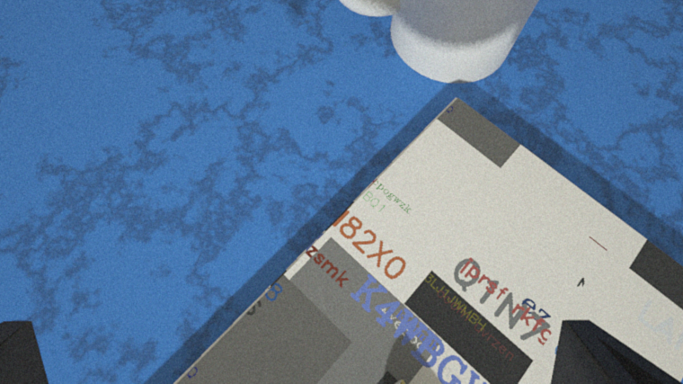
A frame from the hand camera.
Robot, how far up or down in your own frame do you need to shift to line up with the spot at pixel (333, 46)? Roughly is fine.
up 5 centimeters
Can you tell me how I should move the hand, sideways, vertically and forward or back, to get to the spot at pixel (35, 138)? Roughly is fine.
left 14 centimeters / up 1 centimeter / forward 13 centimeters
Would you say the book at (461, 278) is left or right of the gripper?
right
